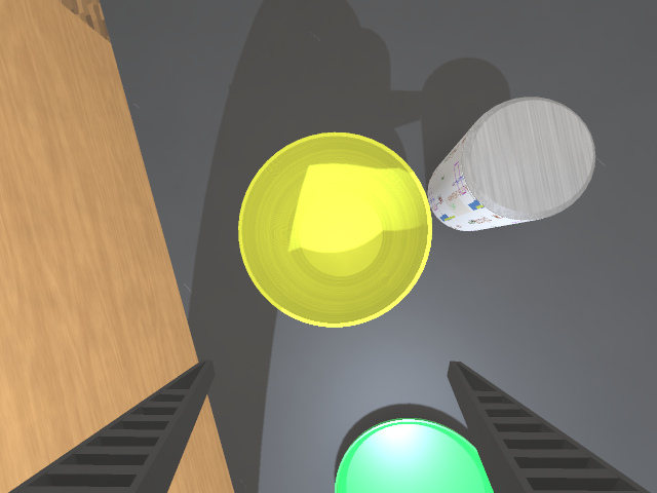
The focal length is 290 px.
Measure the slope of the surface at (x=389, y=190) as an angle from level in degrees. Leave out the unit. 66
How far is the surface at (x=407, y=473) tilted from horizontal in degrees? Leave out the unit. 0
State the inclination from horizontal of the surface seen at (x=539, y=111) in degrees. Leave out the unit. 0
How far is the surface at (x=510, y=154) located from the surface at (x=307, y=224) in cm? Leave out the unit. 18
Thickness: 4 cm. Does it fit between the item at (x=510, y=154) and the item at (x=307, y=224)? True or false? false
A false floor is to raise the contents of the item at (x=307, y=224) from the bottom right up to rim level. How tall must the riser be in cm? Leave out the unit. 7
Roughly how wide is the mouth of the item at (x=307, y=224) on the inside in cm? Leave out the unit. 14
